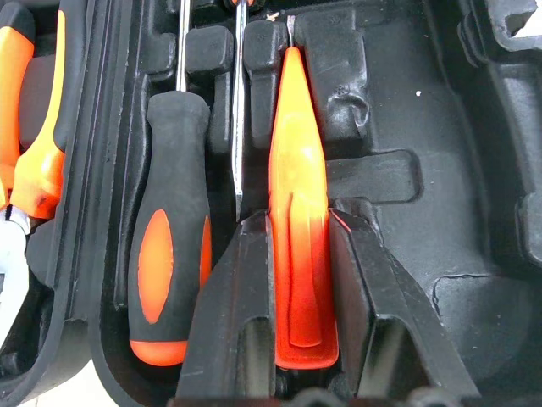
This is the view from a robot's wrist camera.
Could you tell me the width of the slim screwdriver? 0.016 m wide.
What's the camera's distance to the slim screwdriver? Around 0.091 m.
